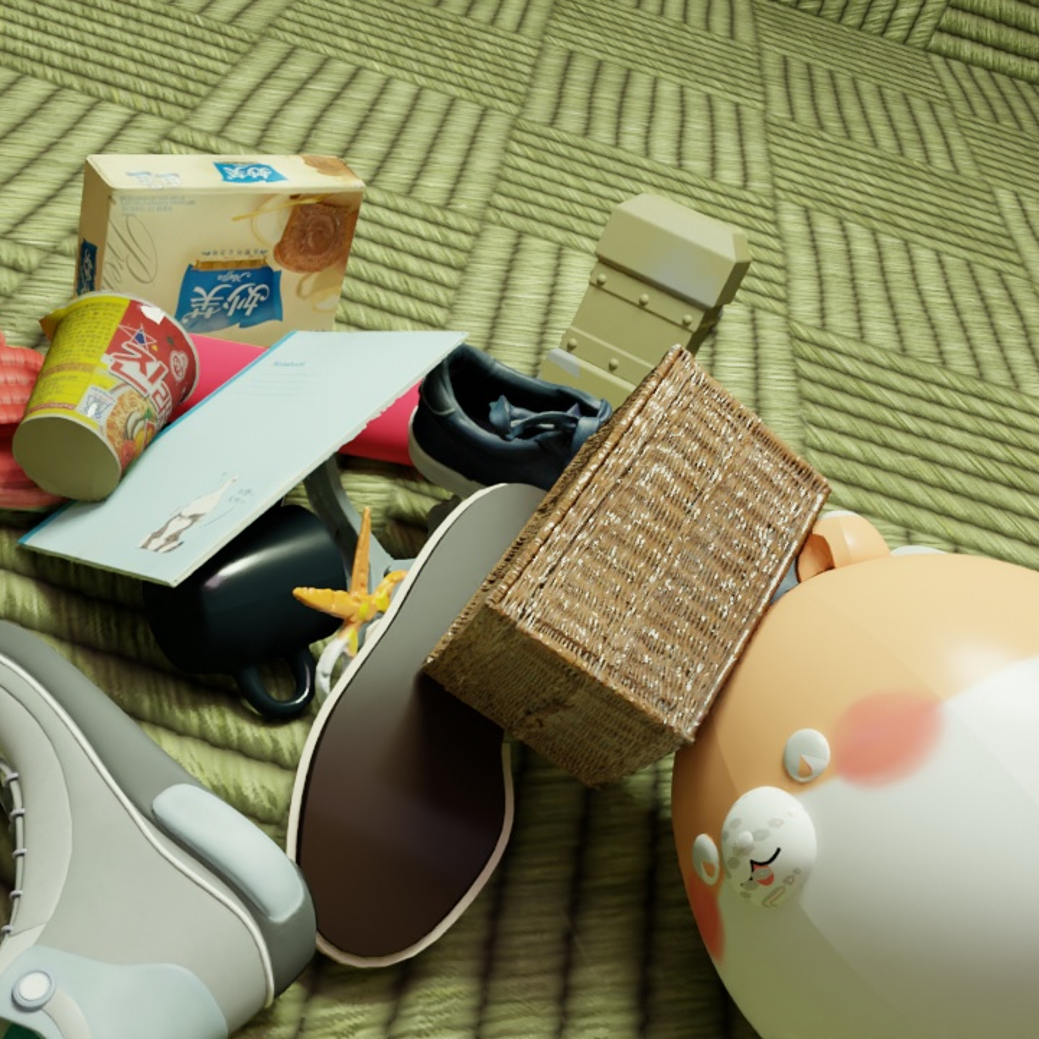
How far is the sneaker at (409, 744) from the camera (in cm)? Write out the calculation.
Edges: (451, 509), (408, 957)
Actual size across the line of sight ≈ 25.0 cm
Size in pixels = √((451 - 408)² + (957 - 509)²) = 450 px
Focal length ≈ 1320 px
Depth = focal length × actual size / size in pixels = 1320 × 25.0 / 450 = 73.3 cm
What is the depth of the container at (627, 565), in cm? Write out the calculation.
Edges: (762, 421), (526, 745)
Actual size across the line of sight ≈ 20.4 cm
Size in pixels = √((762 - 526)² + (745 - 421)²) = 401 px
Depth = focal length × actual size / size in pixels = 1320 × 20.4 / 401 = 67.2 cm
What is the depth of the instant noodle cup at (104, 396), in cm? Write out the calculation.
Edges: (132, 297), (82, 501)
Actual size across the line of sight ≈ 13.3 cm
Size in pixels = √((132 - 82)² + (501 - 297)²) = 210 px
Depth = focal length × actual size / size in pixels = 1320 × 13.3 / 210 = 83.6 cm
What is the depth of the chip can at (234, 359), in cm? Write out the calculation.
Edges: (197, 375), (408, 425)
Actual size across the line of sight ≈ 15.8 cm
Size in pixels = √((408 - 197)² + (425 - 375)²) = 217 px
Depth = focal length × actual size / size in pixels = 1320 × 15.8 / 217 = 96.1 cm
